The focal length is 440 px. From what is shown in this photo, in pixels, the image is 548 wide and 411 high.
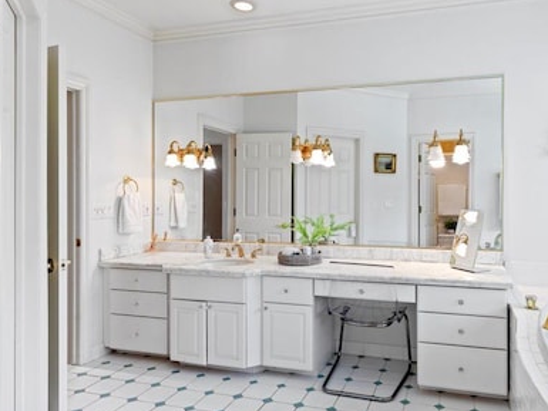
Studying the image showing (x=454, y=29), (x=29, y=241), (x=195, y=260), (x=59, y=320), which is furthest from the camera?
(x=195, y=260)

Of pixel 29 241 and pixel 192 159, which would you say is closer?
pixel 29 241

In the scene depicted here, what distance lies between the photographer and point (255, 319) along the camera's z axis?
2954mm

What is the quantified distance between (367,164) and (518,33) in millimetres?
1342

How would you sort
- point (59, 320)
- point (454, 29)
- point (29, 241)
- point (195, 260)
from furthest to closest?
1. point (195, 260)
2. point (454, 29)
3. point (59, 320)
4. point (29, 241)

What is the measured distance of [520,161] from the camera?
8.81 ft

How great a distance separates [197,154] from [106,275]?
1134 mm

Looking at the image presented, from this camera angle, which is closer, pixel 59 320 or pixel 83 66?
pixel 59 320

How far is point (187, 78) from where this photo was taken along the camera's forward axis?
12.4ft

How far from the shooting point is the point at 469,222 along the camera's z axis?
276 cm

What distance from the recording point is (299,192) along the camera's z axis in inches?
133

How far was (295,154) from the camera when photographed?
3.38 metres

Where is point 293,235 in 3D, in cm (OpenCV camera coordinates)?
(17, 23, 343)

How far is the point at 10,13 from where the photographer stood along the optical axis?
1860mm

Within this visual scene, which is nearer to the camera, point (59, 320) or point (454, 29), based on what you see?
point (59, 320)

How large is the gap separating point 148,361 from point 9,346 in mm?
1746

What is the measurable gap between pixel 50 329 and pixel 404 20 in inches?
112

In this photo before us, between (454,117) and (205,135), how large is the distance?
1.97m

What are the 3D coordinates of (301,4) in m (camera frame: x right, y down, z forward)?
(0.20, -1.44, 3.12)

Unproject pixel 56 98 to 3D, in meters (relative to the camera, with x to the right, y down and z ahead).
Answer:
(-1.00, -0.50, 2.24)

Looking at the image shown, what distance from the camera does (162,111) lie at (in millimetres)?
3892

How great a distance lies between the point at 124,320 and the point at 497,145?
289cm

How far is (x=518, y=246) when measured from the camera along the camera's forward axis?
8.84ft
